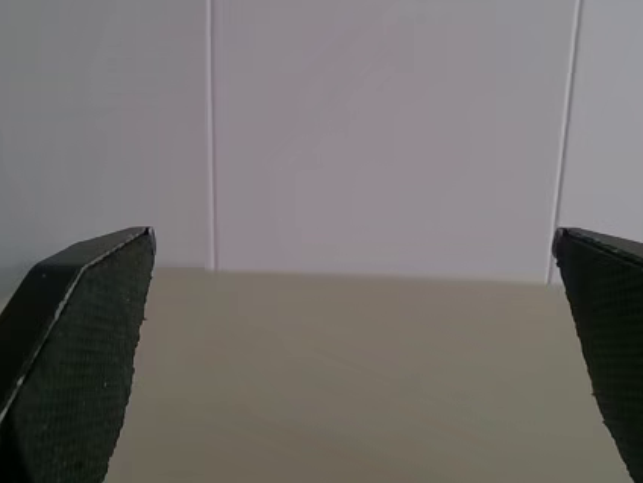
[request] depth from camera for the surface at x=132, y=316
[reply] 9.3 centimeters
[request] Could you tell me how far apart the surface at x=132, y=316 and the surface at x=94, y=444 really are?
[reply] 2.1 centimeters
[request] Say the depth of the surface at x=23, y=372.
[reply] 6.1 centimeters
[request] In three-dimensional space, how far apart are the surface at x=23, y=372 and the surface at x=231, y=190?
[reply] 61.9 centimeters
